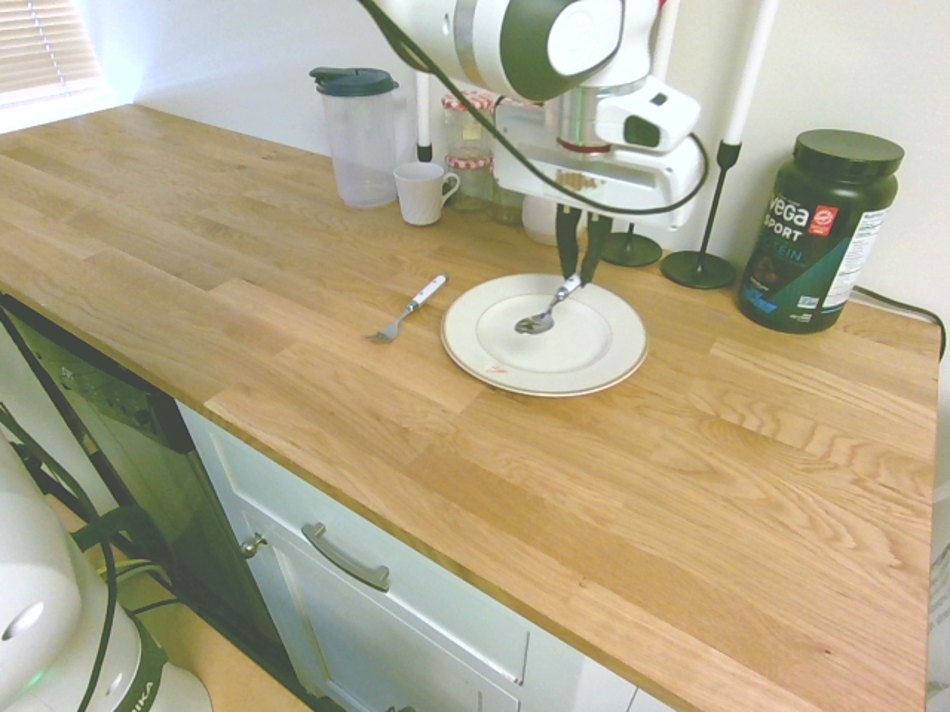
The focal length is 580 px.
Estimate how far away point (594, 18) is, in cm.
37.4
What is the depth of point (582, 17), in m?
0.37
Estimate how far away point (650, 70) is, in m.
0.46
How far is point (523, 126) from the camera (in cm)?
53.3
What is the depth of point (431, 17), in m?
0.40
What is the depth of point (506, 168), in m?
0.57
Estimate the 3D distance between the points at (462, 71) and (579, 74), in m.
0.09
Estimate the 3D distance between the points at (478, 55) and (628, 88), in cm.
13.4
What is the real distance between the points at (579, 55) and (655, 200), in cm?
16.1
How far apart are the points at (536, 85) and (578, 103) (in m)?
0.09
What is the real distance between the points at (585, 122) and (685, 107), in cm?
7.7
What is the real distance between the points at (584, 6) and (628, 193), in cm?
18.0
